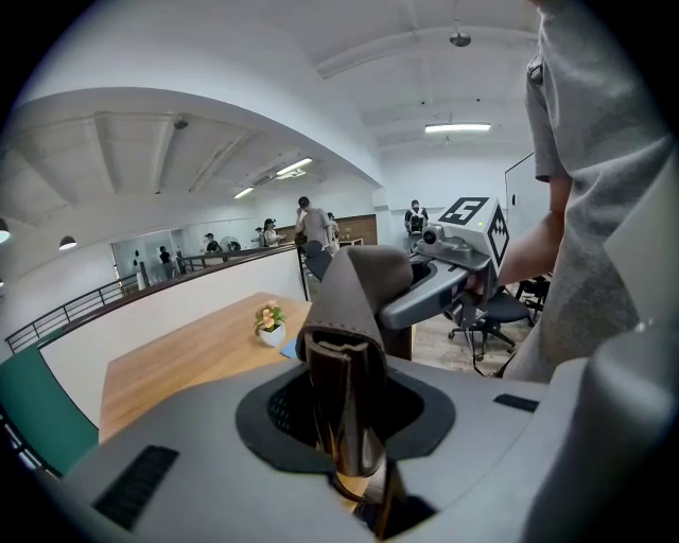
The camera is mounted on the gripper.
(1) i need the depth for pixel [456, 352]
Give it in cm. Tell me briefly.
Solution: Pixel [456, 352] sits 120.7cm from the camera.
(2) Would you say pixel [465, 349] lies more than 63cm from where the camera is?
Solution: yes
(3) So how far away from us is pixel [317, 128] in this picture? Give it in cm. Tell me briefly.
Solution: The distance between the lens and pixel [317, 128] is 157.6cm.
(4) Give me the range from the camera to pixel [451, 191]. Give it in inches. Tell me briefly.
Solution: In this image, the depth of pixel [451, 191] is roughly 129.5in.
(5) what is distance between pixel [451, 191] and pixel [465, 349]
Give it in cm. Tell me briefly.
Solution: The distance separating pixel [451, 191] and pixel [465, 349] is roughly 382.0cm.
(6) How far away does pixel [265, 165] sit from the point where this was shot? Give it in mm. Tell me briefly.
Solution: Pixel [265, 165] lies at roughly 4285mm from the camera.
